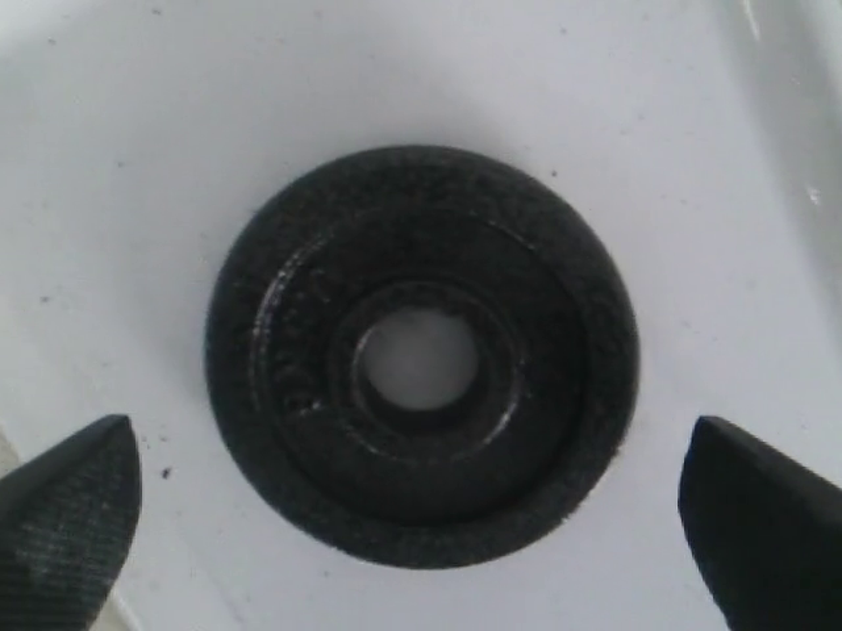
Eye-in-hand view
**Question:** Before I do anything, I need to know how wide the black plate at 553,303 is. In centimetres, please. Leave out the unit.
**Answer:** 9.1

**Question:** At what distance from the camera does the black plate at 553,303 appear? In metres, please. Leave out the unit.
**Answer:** 0.136

